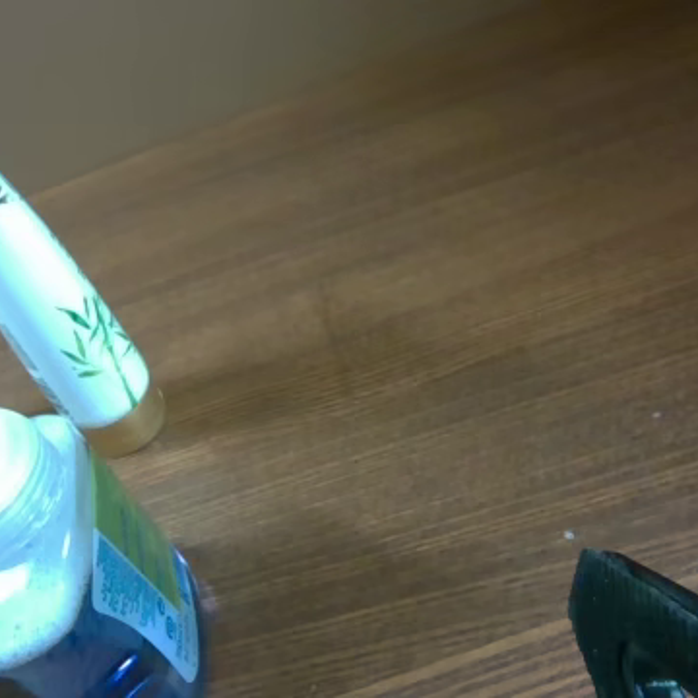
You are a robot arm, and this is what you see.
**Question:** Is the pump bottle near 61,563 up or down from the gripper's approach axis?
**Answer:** Down

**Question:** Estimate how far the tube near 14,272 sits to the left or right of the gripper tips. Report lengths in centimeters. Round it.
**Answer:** Left: 11 centimeters

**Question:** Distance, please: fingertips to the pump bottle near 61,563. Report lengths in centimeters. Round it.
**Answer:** 8 centimeters

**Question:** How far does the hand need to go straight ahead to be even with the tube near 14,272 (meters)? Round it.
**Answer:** 0.16 meters

